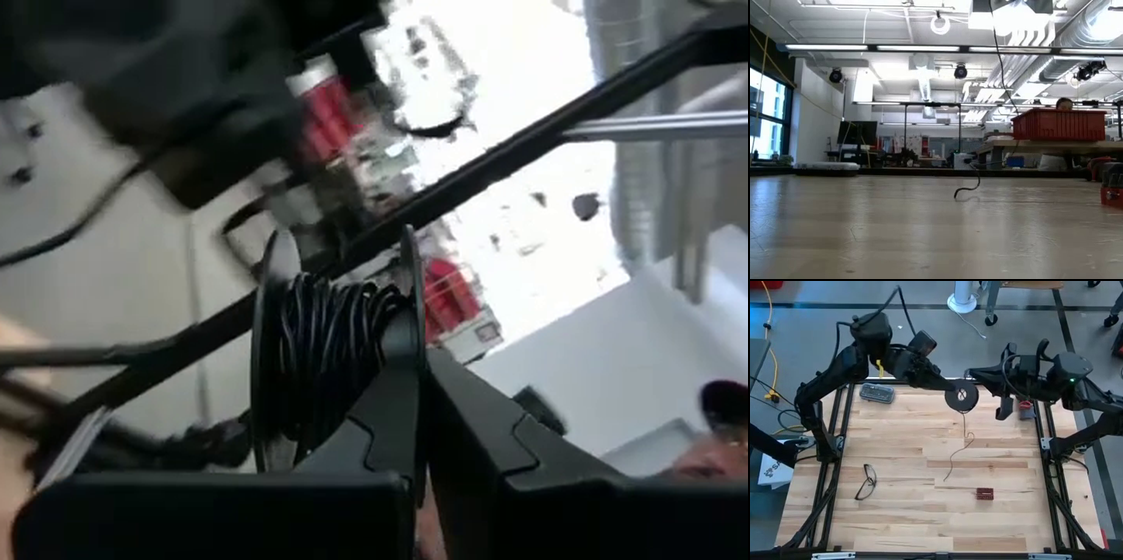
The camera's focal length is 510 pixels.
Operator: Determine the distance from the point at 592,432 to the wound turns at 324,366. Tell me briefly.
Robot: Somewhere around 3.25 meters.
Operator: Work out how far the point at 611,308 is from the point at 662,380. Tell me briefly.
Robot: About 0.57 meters.
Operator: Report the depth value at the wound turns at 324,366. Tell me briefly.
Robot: Maybe 0.11 meters.
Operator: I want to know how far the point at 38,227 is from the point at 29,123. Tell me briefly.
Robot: Close to 0.69 meters.
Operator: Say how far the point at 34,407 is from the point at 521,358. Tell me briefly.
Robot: About 3.13 meters apart.
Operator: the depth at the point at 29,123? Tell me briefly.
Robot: Roughly 2.46 meters.
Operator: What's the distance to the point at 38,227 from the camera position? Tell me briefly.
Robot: 2.14 meters from the camera.
